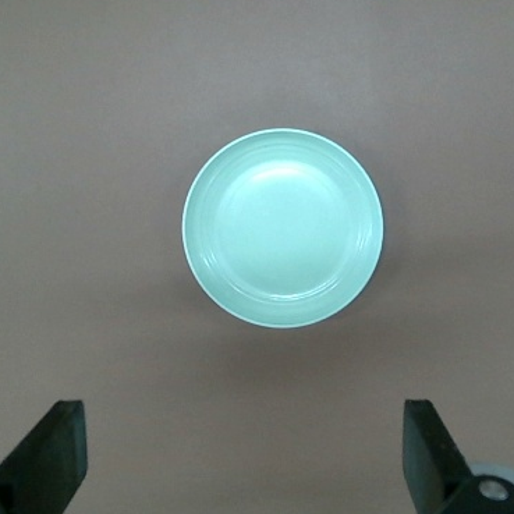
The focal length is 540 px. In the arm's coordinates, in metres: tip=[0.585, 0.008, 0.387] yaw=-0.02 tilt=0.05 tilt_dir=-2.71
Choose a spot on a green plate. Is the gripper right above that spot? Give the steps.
Green plate: pixel (283, 222)
Spot straight below the gripper: (287, 228)
Gap right in the picture: about -0.003 m
Gap up in the picture: about 0.006 m
Picture right, in the arm's axes = (cos(yaw), sin(yaw)) = (cos(-0.02), sin(-0.02)) = (1.000, -0.020)
Picture up, in the arm's axes = (-sin(yaw), cos(yaw)) = (0.020, 1.000)
Move = gap right * picture right + gap up * picture up = -0.003 * (1.000, -0.020) + 0.006 * (0.020, 1.000) = (-0.003, 0.006) m
Goal = tip + move = (0.585, 0.008) + (-0.003, 0.006) = (0.582, 0.014) m
Distance to move = sqrt((-0.003)^2 + 0.006^2) = 0.007 m
Lined up (within 0.02 m)? 0.007 < 0.02, so yes
